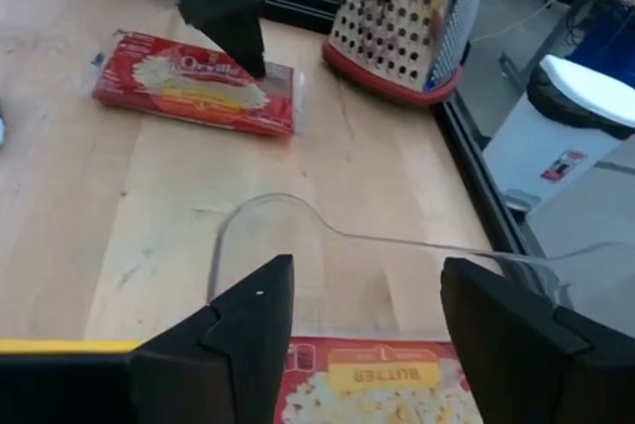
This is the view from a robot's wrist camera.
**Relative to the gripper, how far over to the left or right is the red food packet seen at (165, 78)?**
15 cm left

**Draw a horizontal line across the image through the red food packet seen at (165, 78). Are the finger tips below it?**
yes

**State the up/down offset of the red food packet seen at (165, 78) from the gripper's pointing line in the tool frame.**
3 cm up

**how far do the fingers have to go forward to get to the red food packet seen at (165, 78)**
25 cm

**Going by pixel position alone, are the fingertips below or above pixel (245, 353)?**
above

